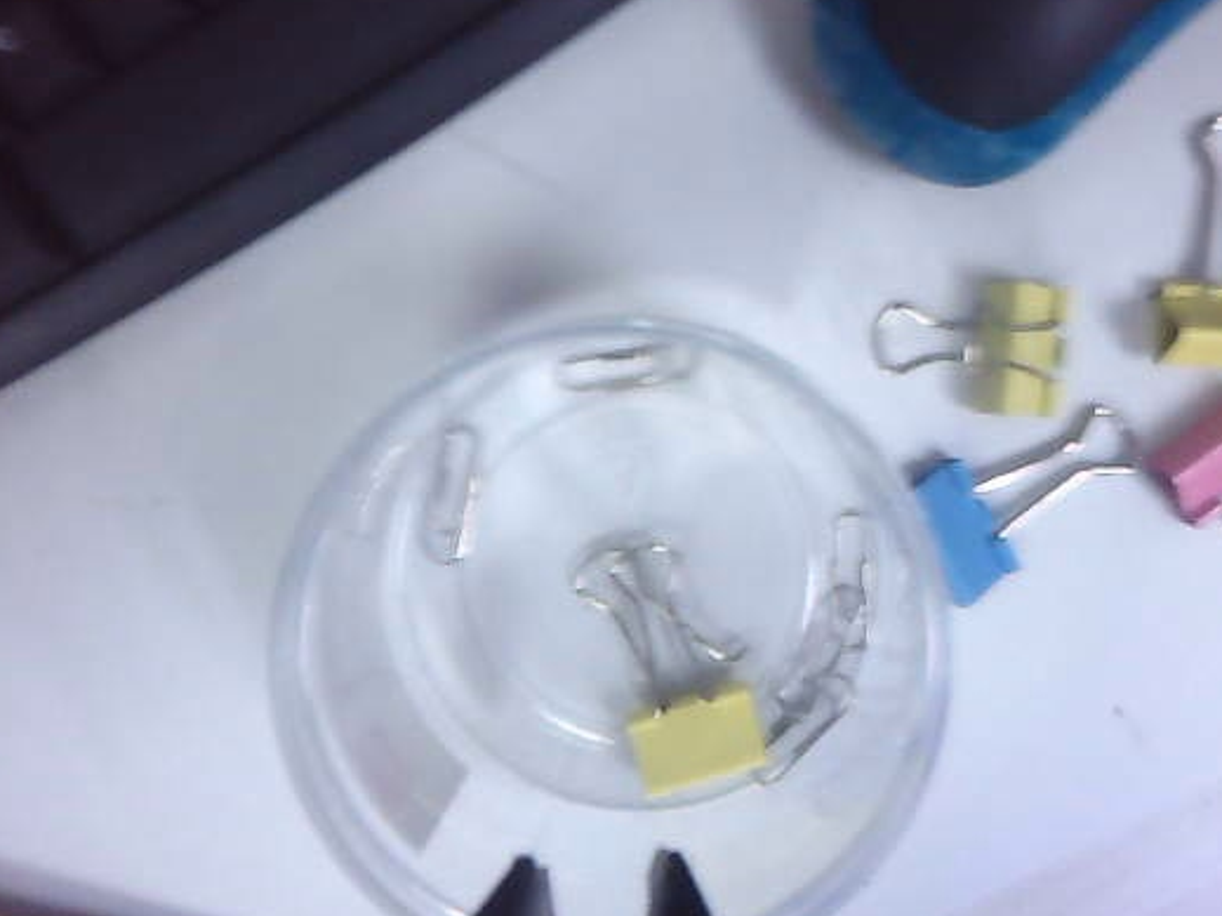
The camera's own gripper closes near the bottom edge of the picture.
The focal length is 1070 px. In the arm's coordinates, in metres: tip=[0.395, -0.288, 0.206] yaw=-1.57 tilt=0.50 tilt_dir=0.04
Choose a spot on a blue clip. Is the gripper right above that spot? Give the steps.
Blue clip: pixel (968, 535)
Going straight down, the gripper lands at: (674, 643)
Offset right in the image ~ 0.057 m
Offset up in the image ~ 0.024 m
Image right, in the arm's axes = (cos(yaw), sin(yaw)) = (cos(-1.57), sin(-1.57)) = (0.001, -1.000)
Image up, in the arm's axes = (-sin(yaw), cos(yaw)) = (1.000, 0.001)
Move = offset right * image right + offset up * image up = 0.057 * (0.001, -1.000) + 0.024 * (1.000, 0.001) = (0.024, -0.057) m
New position = tip + move = (0.395, -0.288) + (0.024, -0.057) = (0.419, -0.345) m
Distance to move = sqrt(0.024**2 + (-0.057)**2) = 0.062 m
Lined up (within 0.02 m)? 0.062 >= 0.02, so no
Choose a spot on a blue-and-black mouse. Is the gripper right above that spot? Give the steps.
Blue-and-black mouse: pixel (980, 12)
Going straight down, the gripper lands at: (674, 643)
Offset right in the image ~ 0.048 m
Offset up in the image ~ 0.110 m
Image right, in the arm's axes = (cos(yaw), sin(yaw)) = (cos(-1.57), sin(-1.57)) = (0.001, -1.000)
Image up, in the arm's axes = (-sin(yaw), cos(yaw)) = (1.000, 0.001)
Move = offset right * image right + offset up * image up = 0.048 * (0.001, -1.000) + 0.110 * (1.000, 0.001) = (0.110, -0.048) m
New position = tip + move = (0.395, -0.288) + (0.110, -0.048) = (0.505, -0.336) m
Distance to move = sqrt(0.110**2 + (-0.048)**2) = 0.120 m
Lined up (within 0.02 m)? 0.120 >= 0.02, so no
